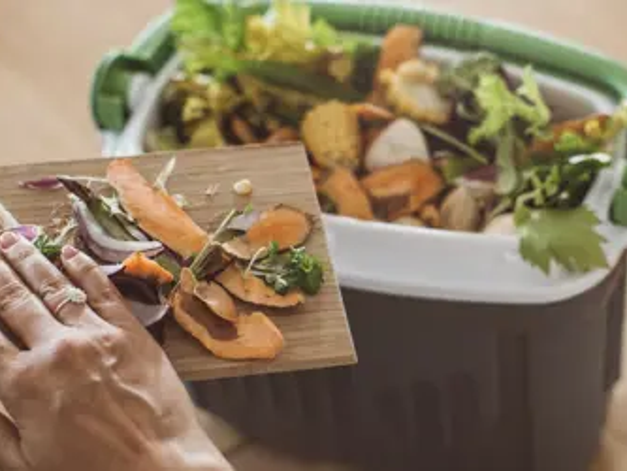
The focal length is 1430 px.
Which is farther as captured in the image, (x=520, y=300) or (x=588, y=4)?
(x=588, y=4)

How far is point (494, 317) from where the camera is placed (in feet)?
3.72

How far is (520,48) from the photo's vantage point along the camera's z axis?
1.24 meters

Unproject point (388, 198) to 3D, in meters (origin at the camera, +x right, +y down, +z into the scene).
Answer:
(0.06, -0.03, 1.20)

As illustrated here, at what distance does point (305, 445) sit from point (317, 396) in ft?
0.44

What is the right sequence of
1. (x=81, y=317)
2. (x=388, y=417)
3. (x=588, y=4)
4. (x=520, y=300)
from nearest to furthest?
(x=81, y=317)
(x=520, y=300)
(x=388, y=417)
(x=588, y=4)

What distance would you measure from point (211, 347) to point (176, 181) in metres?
0.15

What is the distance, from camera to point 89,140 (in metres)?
1.75

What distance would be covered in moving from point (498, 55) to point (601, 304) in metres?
0.25

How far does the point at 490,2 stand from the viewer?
1.89 meters

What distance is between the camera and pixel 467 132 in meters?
1.24

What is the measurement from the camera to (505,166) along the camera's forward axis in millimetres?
1176

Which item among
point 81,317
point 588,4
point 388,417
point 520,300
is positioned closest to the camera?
point 81,317

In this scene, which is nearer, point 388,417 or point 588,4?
point 388,417

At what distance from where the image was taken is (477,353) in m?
1.19

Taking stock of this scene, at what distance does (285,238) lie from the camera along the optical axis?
3.08ft

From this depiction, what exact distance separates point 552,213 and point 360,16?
0.96ft

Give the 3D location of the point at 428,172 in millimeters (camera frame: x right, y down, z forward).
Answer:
(96, -53, 1199)

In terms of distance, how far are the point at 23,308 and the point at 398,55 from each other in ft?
1.64

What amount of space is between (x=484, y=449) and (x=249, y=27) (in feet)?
1.46

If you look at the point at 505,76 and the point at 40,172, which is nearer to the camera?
the point at 40,172

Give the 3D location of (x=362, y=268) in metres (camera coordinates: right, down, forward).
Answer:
(0.04, 0.03, 1.13)

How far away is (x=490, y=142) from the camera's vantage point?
1.22 m
